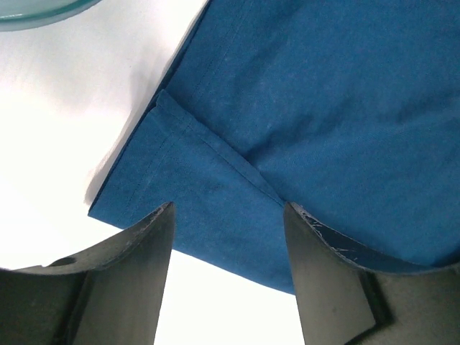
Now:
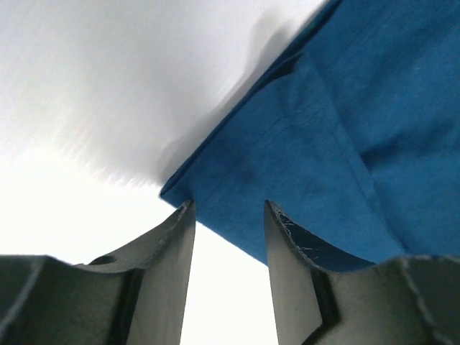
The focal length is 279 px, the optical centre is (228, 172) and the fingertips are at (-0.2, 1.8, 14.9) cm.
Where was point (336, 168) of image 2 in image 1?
[219, 167]
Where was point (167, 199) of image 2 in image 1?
[95, 216]
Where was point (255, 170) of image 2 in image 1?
[158, 181]
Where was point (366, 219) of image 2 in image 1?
[262, 202]
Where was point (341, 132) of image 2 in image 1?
[214, 140]
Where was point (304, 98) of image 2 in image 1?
[170, 121]
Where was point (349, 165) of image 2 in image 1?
[228, 162]
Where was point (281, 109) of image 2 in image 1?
[161, 133]
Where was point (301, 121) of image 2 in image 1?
[176, 138]
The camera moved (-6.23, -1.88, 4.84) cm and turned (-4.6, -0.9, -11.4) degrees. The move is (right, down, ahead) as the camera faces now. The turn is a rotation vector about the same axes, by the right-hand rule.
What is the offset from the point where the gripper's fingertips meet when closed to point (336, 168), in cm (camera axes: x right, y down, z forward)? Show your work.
In image 1: (219, 167)
Lens distortion: small
Without the rotation = (219, 167) rotated by (4.6, 0.9, 11.4) degrees = (227, 143)
Disparity in x = 227 - 336 = -109 px
Pixels from centre = 227 - 228 = -1 px
Depth = (focal length * move right - pixels from centre * move ahead) / disparity = (279 * (-6.23) - (-1) * 4.84) / (-109) = (-1738.17 - (-4.84)) / (-109) = -1733.33 / (-109) = 15.9 cm
Right of the camera = (x - centre x) * depth / focal length = (336 - 228) * 15.9 / 279 = 6.2 cm
Down from the camera = (y - centre y) * depth / focal length = (168 - 172) * 15.9 / 279 = -0.2 cm
Offset = (right, down, depth) - fingertips = (6.2, -0.2, 15.9) - (-0.2, 1.8, 14.9) = (6.4, -2.0, 1.0) cm
Between the fingers? no
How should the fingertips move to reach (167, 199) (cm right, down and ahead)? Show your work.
In image 1: (95, 216)
Lens distortion: small
Without the rotation = (95, 216) rotated by (4.6, 0.9, 11.4) degrees = (97, 167)
Disparity in x = 97 - 167 = -70 px
Pixels from centre = 97 - 228 = -131 px
Depth = (focal length * move right - pixels from centre * move ahead) / disparity = (279 * (-6.23) - (-131) * 4.84) / (-70) = (-1738.17 - (-634.04)) / (-70) = -1104.13 / (-70) = 15.8 cm
Right of the camera = (x - centre x) * depth / focal length = (167 - 228) * 15.8 / 279 = -3.5 cm
Down from the camera = (y - centre y) * depth / focal length = (199 - 172) * 15.8 / 279 = 1.5 cm
Offset = (right, down, depth) - fingertips = (-3.5, 1.5, 15.8) - (-0.2, 1.8, 14.9) = (-3.3, -0.3, 0.9) cm
Between the fingers? maybe
